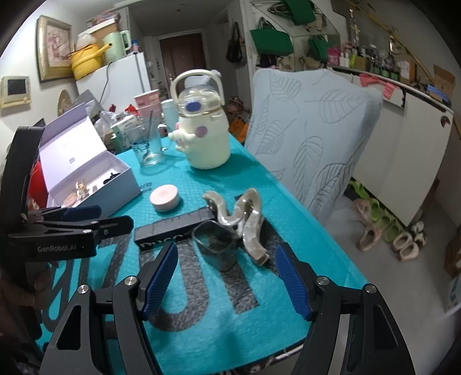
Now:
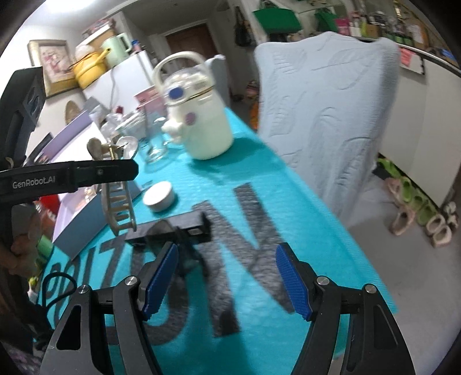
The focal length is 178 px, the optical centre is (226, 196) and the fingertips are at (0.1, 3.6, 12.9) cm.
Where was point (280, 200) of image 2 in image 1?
[275, 208]
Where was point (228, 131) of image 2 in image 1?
[228, 146]
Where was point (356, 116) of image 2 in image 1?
[337, 146]
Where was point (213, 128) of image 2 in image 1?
[218, 143]
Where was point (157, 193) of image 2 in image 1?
[164, 195]
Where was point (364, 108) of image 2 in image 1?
[346, 140]
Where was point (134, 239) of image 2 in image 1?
[146, 238]
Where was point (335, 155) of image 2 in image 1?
[315, 175]
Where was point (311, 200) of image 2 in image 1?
[301, 210]
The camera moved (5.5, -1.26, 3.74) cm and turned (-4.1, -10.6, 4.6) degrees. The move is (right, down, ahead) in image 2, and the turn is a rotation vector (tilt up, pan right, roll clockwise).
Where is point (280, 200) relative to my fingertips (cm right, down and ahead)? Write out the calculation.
Same point in image 1: (275, 208)
Lens distortion: small
Corrected for the turn = (275, 208) rotated by (4.1, 10.6, -4.6) degrees = (313, 190)
Parallax in x = 313 - 280 = 33 px
Pixels from centre = 313 - 226 = 87 px
Depth = (focal length * move right - pixels from centre * move ahead) / parallax = (178 * 5.5 - 87 * 3.74) / 33 = (979 - 325.38) / 33 = 653.62 / 33 = 19.8 cm
Right of the camera = (x - centre x) * depth / focal length = (280 - 226) * 19.8 / 178 = 6.0 cm
Down from the camera = (y - centre y) * depth / focal length = (200 - 196) * 19.8 / 178 = 0.4 cm
Offset = (right, down, depth) - fingertips = (6.0, 0.4, 19.8) - (0.1, 3.6, 12.9) = (5.9, -3.2, 6.9) cm
If I closed now, would that point be between the fingertips? no
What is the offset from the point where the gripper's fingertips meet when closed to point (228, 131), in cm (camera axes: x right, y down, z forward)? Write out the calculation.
Same point in image 1: (228, 146)
Lens distortion: small
Corrected for the turn = (228, 146) rotated by (4.1, 10.6, -4.6) degrees = (257, 130)
Parallax in x = 257 - 228 = 29 px
Pixels from centre = 257 - 226 = 31 px
Depth = (focal length * move right - pixels from centre * move ahead) / parallax = (178 * 5.5 - 31 * 3.74) / 29 = (979 - 115.94) / 29 = 863.06 / 29 = 29.8 cm
Right of the camera: about 0.2 cm
Down from the camera: about -11.5 cm
Offset = (right, down, depth) - fingertips = (0.2, -11.5, 29.8) - (0.1, 3.6, 12.9) = (0.1, -15.1, 16.9) cm
If I closed now, would that point be between the fingertips? no
